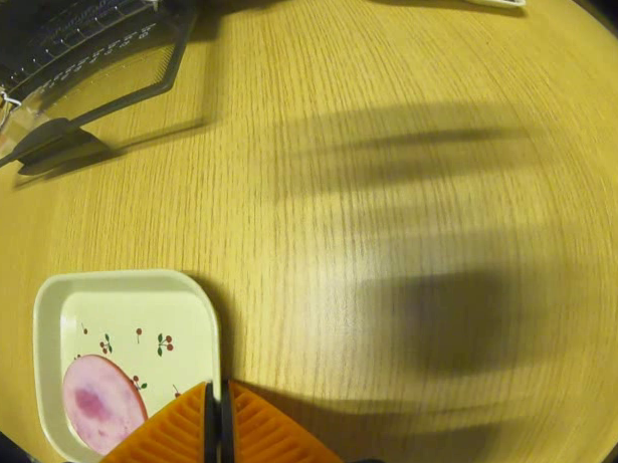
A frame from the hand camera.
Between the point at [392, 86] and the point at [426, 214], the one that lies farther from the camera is the point at [392, 86].
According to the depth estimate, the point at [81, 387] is 13.9cm from the camera.
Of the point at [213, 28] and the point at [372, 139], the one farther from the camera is the point at [213, 28].
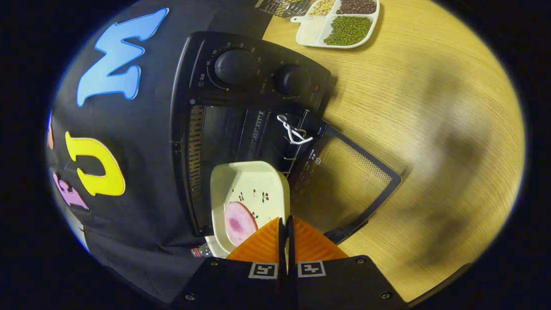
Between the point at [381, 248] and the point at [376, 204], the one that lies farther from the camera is the point at [381, 248].
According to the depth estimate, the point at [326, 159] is 17.0cm from the camera.
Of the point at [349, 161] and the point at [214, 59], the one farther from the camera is the point at [349, 161].
